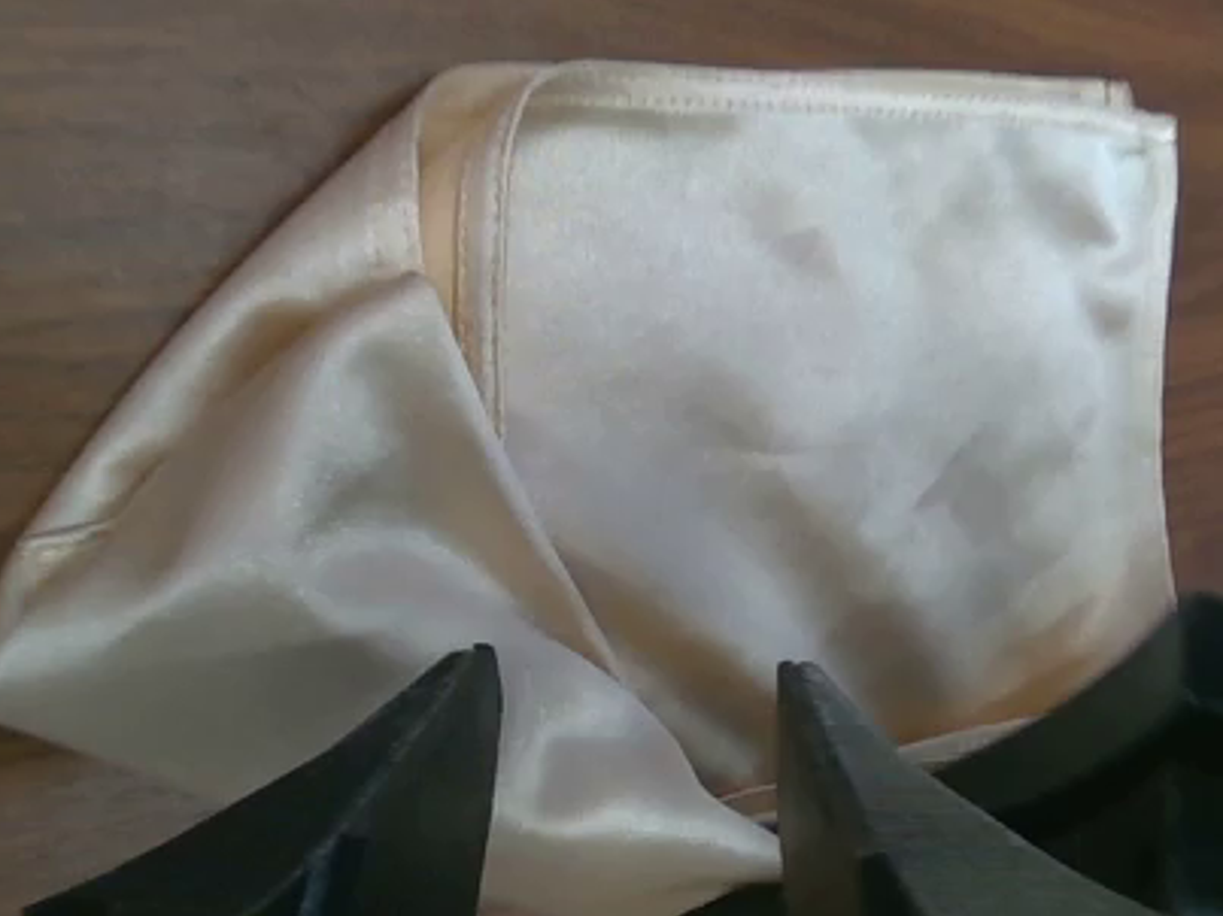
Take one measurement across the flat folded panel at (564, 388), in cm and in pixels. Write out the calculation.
Physical span ~ 14.7 cm
Edges: (547, 913), (576, 61)
Apparent span = sqrt((576 - 547)**2 + (913 - 61)**2) = 852 px
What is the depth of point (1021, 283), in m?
0.280
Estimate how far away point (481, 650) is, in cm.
15.6
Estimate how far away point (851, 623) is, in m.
0.265
